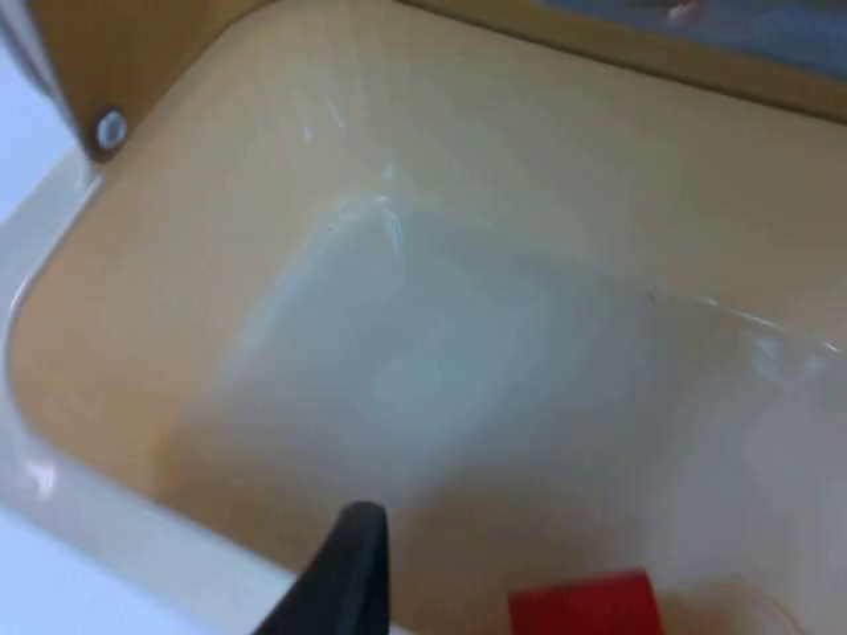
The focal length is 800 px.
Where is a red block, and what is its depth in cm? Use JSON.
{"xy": [585, 606], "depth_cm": 31.6}
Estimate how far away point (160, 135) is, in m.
0.311
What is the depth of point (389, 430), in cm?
38.1
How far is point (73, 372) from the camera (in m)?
0.312
